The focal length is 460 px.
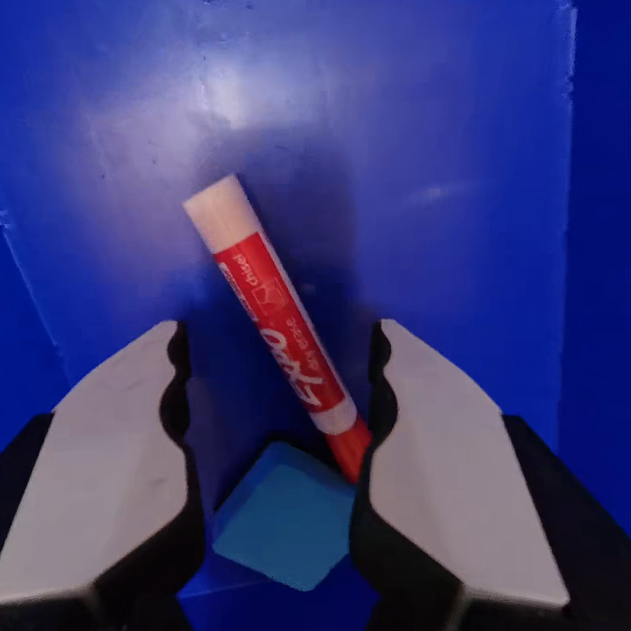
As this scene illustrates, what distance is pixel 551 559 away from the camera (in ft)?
0.211

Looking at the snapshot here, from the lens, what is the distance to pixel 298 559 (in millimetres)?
170

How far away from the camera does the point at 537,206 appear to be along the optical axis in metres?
0.164

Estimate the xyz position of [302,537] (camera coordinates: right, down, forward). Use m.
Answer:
(-0.006, 0.086, 0.167)

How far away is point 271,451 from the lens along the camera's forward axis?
0.540ft

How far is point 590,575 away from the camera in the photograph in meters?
0.062

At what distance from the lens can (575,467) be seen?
7.42 inches

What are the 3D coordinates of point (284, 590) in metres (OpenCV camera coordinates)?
(-0.015, 0.127, 0.195)

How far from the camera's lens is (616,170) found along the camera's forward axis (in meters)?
0.145

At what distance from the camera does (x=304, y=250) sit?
0.158m

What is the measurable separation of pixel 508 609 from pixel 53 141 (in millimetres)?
159

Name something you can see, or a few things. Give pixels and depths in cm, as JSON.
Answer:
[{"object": "red marker", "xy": [269, 318], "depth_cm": 14.3}, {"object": "blue eraser block", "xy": [284, 527], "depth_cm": 16.4}]
